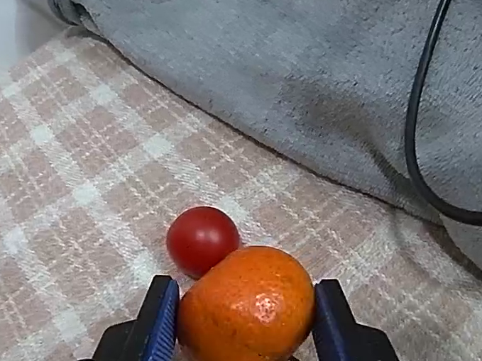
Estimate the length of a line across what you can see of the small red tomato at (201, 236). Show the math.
Real span ≈ 2.4 cm
Endpoints: (173, 259), (228, 217)
Apparent span = √((228 − 173)² + (259 − 217)²) = 69 px
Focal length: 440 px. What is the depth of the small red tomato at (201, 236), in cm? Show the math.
Distance from the camera = focal length × real span / apparent span = 440 × 2.4 / 69 = 15.3 cm
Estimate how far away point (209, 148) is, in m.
0.188
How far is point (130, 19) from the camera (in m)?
0.208
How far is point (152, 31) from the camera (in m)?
0.203
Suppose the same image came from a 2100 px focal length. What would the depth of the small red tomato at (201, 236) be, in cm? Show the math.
Distance from the camera = focal length × real span / apparent span = 2100 × 2.4 / 69 = 73.0 cm
